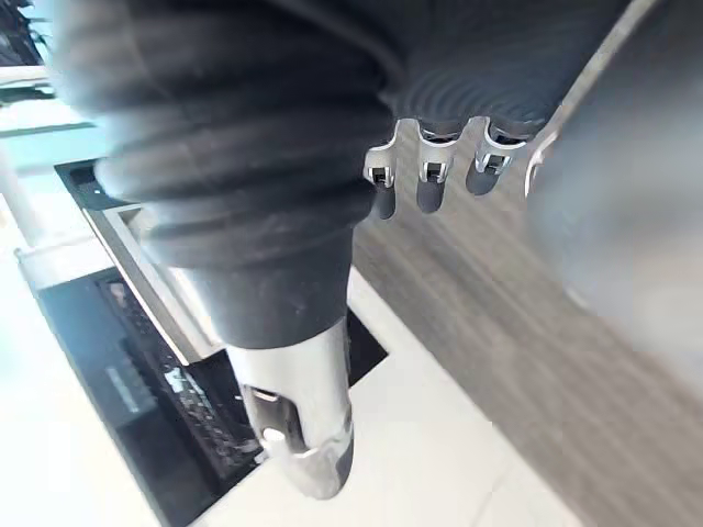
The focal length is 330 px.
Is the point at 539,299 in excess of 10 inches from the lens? Yes
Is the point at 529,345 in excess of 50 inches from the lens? No
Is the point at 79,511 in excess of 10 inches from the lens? Yes
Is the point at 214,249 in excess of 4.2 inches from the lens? No
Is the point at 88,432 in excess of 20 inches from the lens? Yes
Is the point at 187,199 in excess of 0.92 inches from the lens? Yes
